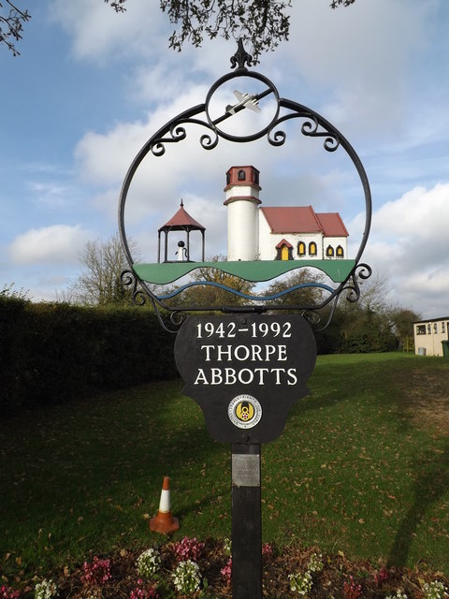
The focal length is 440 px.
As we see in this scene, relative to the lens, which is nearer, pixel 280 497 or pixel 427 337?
pixel 280 497

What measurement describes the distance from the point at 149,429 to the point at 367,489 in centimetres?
541

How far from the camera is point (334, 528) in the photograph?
5.56m

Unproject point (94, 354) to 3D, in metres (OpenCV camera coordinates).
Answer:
(-4.27, 1.80, 14.58)

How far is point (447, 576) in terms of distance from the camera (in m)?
4.59

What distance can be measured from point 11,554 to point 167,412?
7692 mm

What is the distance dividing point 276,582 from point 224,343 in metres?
2.77

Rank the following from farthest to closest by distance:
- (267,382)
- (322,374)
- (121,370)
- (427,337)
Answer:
(427,337)
(322,374)
(121,370)
(267,382)

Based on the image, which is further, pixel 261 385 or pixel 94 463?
pixel 94 463

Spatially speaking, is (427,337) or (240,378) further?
(427,337)

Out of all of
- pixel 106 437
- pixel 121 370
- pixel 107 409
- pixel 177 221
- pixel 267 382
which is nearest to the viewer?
pixel 267 382

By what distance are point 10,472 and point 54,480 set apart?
0.90 m

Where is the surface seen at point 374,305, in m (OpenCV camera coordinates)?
(13.32, 0.54, 39.22)

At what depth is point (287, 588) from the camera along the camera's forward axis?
4.19m

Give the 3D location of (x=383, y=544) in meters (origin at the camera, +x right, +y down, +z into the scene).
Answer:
(1.87, 2.89, 5.23)

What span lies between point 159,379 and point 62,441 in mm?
9345

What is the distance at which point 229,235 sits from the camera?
11.9 feet

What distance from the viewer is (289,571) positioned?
179 inches

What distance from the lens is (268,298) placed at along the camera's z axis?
327 cm

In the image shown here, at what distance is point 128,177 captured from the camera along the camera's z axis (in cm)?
346

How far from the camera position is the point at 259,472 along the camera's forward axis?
306 cm

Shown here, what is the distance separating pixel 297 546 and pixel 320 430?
5.52 m

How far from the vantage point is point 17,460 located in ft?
26.3
